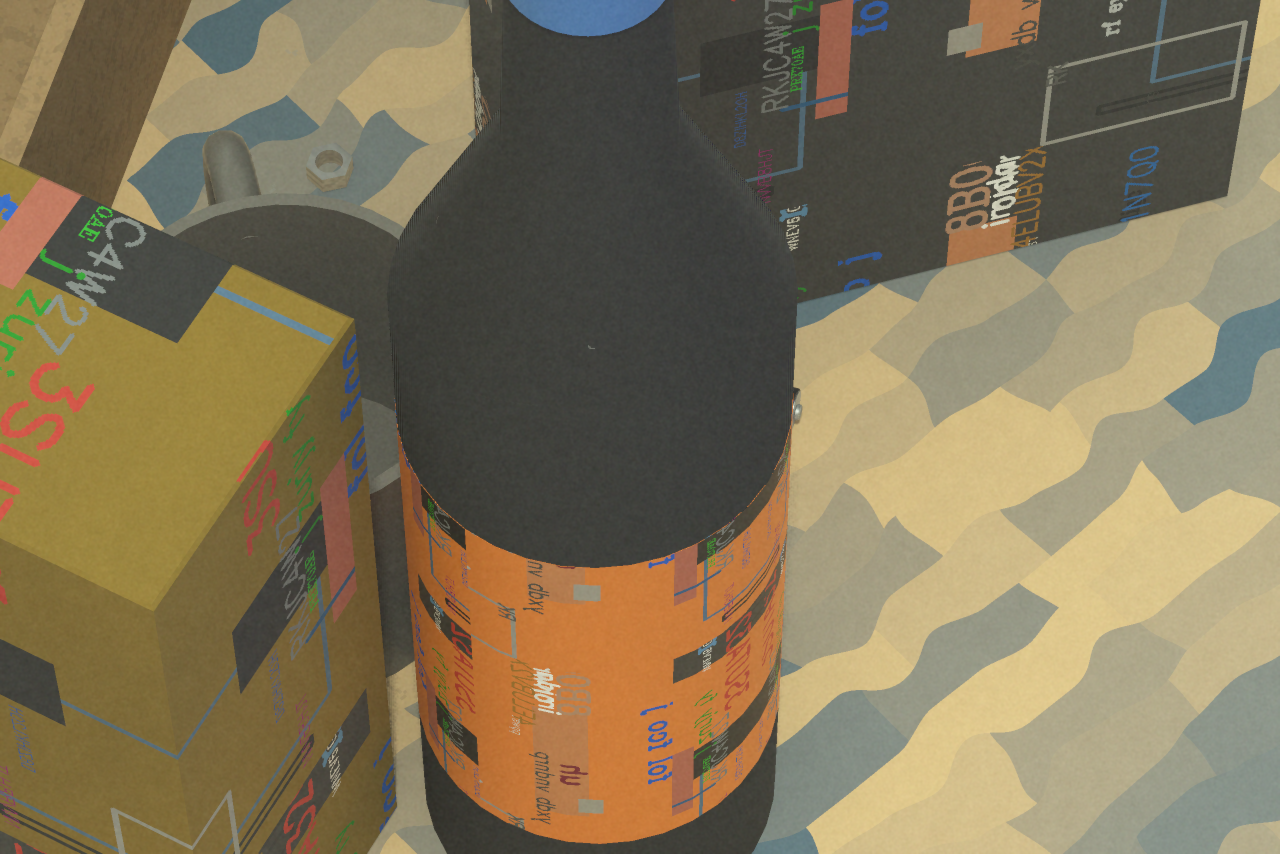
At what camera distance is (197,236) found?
3.502 feet

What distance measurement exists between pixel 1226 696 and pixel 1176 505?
50 millimetres

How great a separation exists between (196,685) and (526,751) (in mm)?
100

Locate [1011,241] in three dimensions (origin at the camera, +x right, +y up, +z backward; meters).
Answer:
(0.086, 0.043, -1.149)

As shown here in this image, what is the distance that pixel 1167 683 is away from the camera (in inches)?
42.95

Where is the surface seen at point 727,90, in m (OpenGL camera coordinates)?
(0.019, 0.072, -1.066)

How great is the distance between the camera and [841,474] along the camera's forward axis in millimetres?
1120

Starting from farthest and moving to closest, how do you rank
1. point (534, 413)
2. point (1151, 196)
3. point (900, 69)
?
point (1151, 196)
point (900, 69)
point (534, 413)

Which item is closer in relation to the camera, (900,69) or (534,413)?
(534,413)

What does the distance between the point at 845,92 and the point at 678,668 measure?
166mm

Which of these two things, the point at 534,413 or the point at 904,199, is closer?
the point at 534,413

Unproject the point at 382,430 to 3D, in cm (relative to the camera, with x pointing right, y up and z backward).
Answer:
(-5.8, -0.1, -112.1)

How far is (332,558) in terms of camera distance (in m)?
0.961

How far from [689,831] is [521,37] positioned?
24.3 cm

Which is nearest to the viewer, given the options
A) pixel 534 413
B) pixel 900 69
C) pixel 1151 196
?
pixel 534 413

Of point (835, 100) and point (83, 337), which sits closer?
point (83, 337)

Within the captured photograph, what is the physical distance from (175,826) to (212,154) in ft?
0.630

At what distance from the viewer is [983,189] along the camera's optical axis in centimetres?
112.7

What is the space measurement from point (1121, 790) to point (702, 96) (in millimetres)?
175

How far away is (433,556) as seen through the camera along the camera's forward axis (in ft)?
3.148

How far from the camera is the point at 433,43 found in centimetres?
118.5

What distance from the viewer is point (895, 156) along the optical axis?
110.6 centimetres

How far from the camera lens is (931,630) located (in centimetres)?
109.8
